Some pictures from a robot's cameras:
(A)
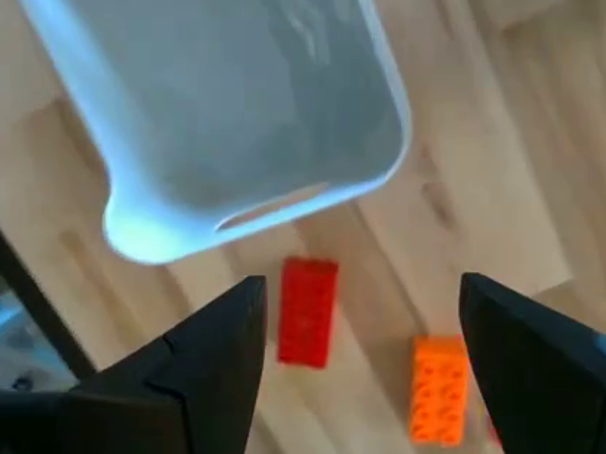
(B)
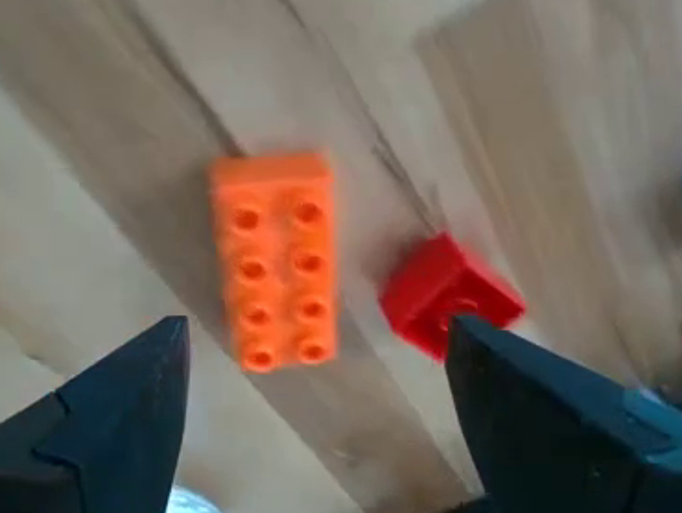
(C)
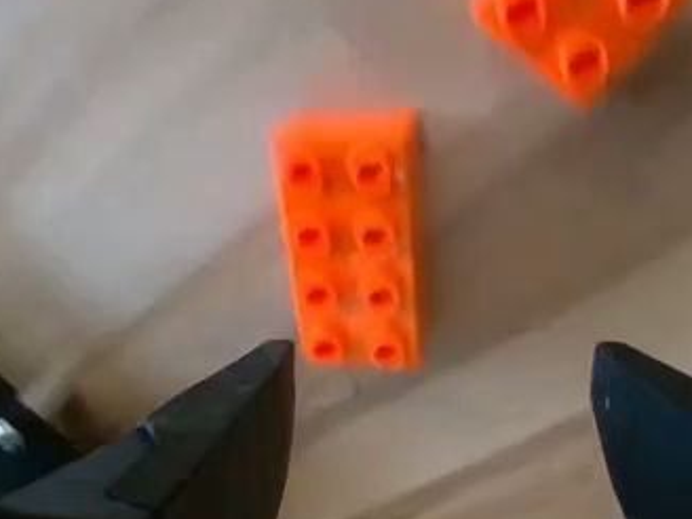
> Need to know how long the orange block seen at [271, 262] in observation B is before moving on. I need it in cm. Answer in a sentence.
The actual length of the orange block seen at [271, 262] in observation B is close to 6.5 cm.
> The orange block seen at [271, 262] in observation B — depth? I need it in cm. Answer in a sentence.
The orange block seen at [271, 262] in observation B sits 16.7 cm from the camera.
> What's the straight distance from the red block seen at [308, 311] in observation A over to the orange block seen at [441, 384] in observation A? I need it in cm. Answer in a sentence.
The distance from the red block seen at [308, 311] in observation A to the orange block seen at [441, 384] in observation A is 8.9 cm.
